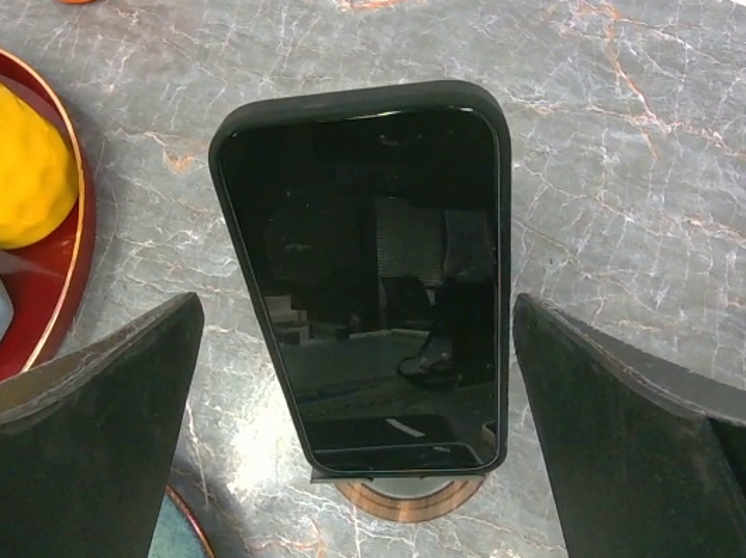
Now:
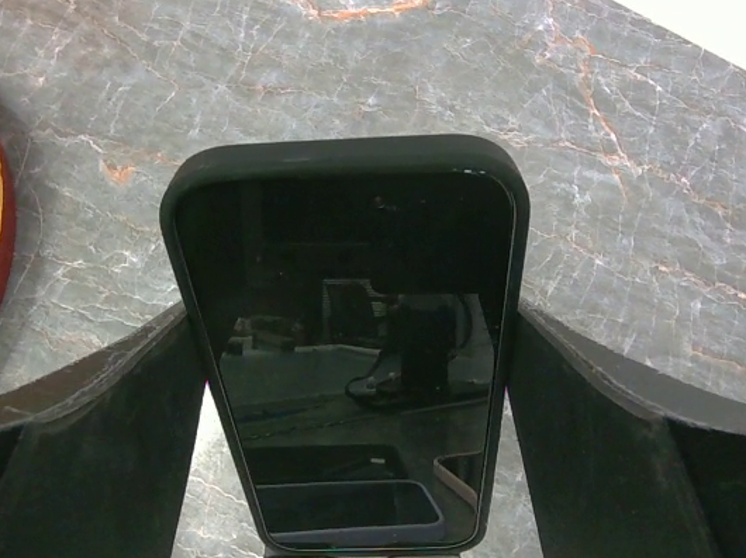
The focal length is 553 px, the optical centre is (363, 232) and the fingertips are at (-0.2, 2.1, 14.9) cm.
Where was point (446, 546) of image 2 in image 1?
[473, 468]
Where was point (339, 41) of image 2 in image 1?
[371, 29]
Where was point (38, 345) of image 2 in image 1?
[118, 314]
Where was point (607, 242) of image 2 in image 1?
[637, 200]
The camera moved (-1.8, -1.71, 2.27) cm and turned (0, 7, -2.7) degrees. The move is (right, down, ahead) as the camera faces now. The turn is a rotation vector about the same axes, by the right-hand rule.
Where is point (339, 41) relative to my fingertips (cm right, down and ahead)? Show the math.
In image 1: (371, 29)
Lens distortion: small
With the camera's turn undone = (371, 29) rotated by (0, -7, 2.7) degrees = (313, 27)
Shift in x = 313 - 339 = -26 px
Pixels from centre = 313 - 363 = -50 px
Depth = (focal length * move right - pixels from centre * move ahead) / shift = (553 * (-1.8) - (-50) * 2.27) / (-26) = (-995.4 - (-113.5)) / (-26) = -881.9 / (-26) = 33.9 cm
Right of the camera = (x - centre x) * depth / focal length = (339 - 363) * 33.9 / 553 = -1.5 cm
Down from the camera = (y - centre y) * depth / focal length = (41 - 232) * 33.9 / 553 = -11.7 cm
Offset = (right, down, depth) - fingertips = (-1.5, -11.7, 33.9) - (-0.2, 2.1, 14.9) = (-1.3, -13.8, 19.0) cm
Is that point where the fingertips would close? no
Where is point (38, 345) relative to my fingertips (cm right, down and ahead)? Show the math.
In image 1: (118, 314)
Lens distortion: small
With the camera's turn undone = (118, 314) rotated by (0, -7, 2.7) degrees = (28, 305)
Shift in y = 305 - 345 = -40 px
Pixels from centre = 305 - 232 = 73 px
Depth = (focal length * move down - pixels from centre * move ahead) / shift = (553 * (-1.71) - 73 * 2.27) / (-40) = (-945.63 - 165.71) / (-40) = -1111.34 / (-40) = 27.8 cm
Right of the camera: about -16.5 cm
Down from the camera: about 5.8 cm
Offset = (right, down, depth) - fingertips = (-16.5, 5.8, 27.8) - (-0.2, 2.1, 14.9) = (-16.3, 3.7, 12.9) cm
Is that point where the fingertips would close? no
